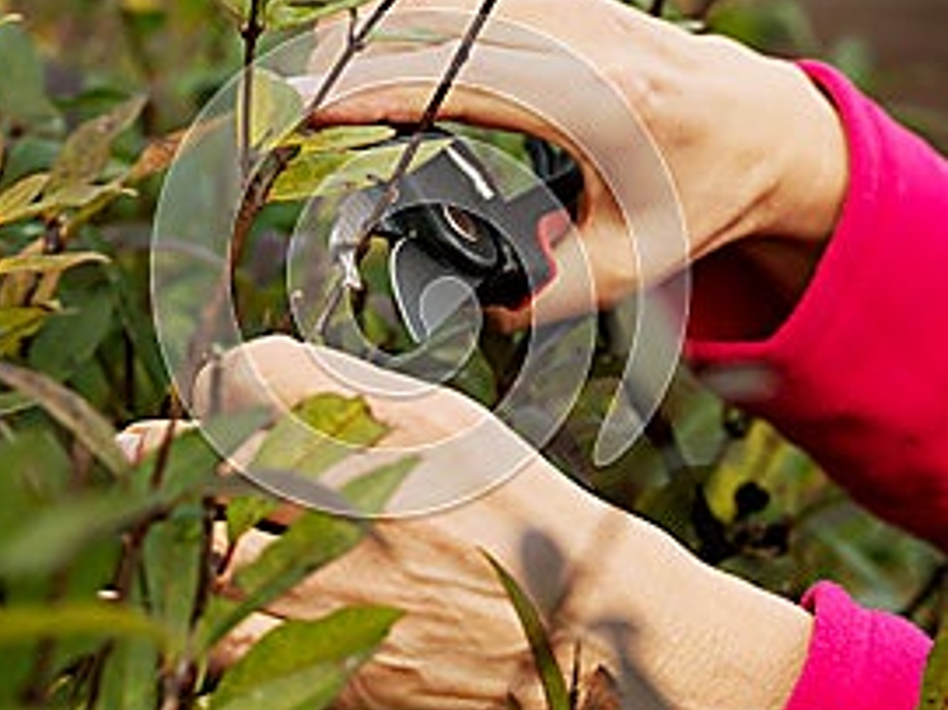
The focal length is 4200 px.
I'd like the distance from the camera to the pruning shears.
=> 4.1 ft
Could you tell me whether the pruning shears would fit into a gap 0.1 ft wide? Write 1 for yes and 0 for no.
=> 0
